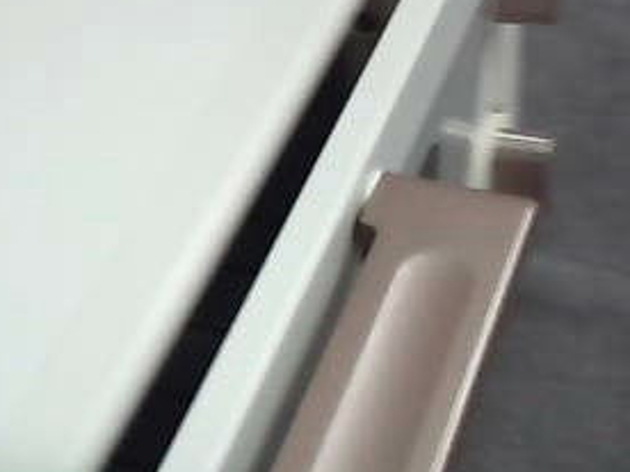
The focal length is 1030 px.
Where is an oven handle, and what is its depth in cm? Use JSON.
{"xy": [398, 425], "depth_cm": 14.2}
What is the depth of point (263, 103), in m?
0.173
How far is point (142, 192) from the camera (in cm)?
16.8
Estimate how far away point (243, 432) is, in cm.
14.1
